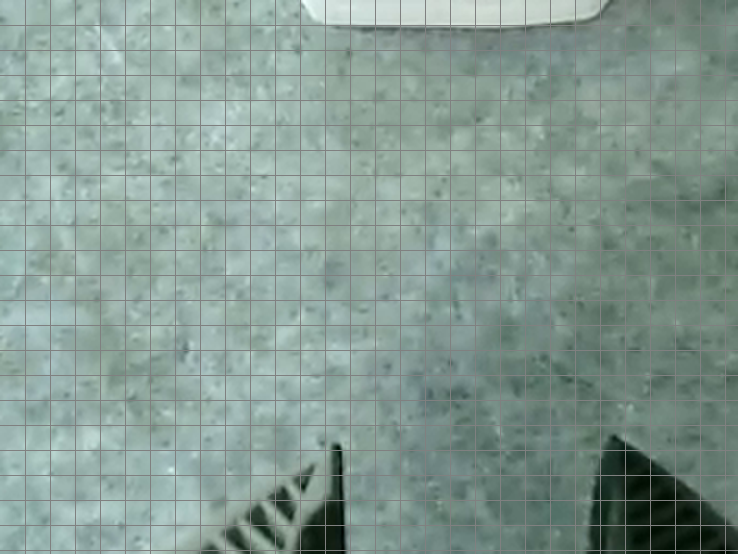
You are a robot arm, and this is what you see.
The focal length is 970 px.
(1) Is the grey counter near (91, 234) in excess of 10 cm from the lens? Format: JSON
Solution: {"answer": true}
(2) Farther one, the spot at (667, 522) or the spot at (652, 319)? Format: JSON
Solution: {"answer": "spot at (652, 319)"}
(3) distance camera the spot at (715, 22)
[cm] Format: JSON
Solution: {"answer_cm": 16}
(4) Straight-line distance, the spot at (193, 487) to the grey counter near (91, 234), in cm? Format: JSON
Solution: {"answer_cm": 5}
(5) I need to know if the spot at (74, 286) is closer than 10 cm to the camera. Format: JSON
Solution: {"answer": false}
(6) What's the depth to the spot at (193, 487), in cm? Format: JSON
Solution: {"answer_cm": 16}
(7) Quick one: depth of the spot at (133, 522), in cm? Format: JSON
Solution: {"answer_cm": 16}
